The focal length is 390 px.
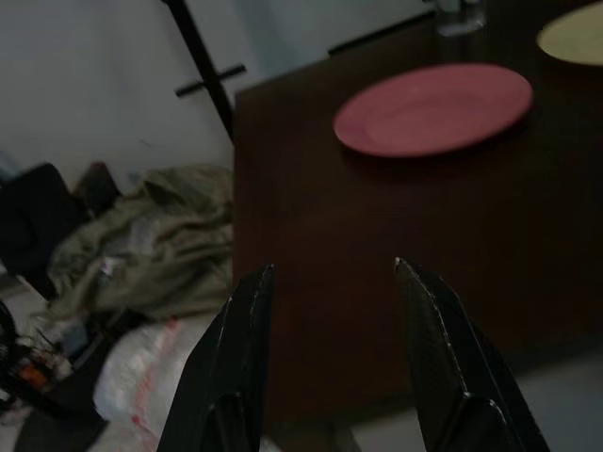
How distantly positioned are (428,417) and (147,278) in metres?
0.888

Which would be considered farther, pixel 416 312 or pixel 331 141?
pixel 331 141

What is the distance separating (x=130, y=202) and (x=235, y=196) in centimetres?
79.3

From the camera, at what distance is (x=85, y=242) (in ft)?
3.377

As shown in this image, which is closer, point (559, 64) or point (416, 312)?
point (416, 312)

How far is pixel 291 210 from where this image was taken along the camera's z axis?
379 millimetres

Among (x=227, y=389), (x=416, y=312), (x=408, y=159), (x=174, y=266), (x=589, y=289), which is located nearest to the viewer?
(x=227, y=389)

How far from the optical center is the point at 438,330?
8.0cm

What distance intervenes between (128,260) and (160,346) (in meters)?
0.219

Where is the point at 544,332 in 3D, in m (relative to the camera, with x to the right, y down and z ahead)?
(0.129, 0.058, 0.208)

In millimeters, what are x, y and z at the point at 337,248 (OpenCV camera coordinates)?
(25, 18, 315)

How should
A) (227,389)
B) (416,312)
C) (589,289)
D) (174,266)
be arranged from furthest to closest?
(174,266) > (589,289) > (416,312) > (227,389)

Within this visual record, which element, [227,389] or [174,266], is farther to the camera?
[174,266]

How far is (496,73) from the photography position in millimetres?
449

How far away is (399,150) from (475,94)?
0.446ft

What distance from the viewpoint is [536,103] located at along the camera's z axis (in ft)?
1.280

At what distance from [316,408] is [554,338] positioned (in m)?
0.134

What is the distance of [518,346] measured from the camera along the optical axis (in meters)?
0.207

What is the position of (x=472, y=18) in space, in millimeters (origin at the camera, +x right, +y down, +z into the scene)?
(266, -334, 614)

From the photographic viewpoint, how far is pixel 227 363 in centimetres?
7.1

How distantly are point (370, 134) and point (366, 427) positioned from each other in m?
0.315

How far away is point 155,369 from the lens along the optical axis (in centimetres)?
85.8

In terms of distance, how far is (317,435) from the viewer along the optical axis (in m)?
0.215
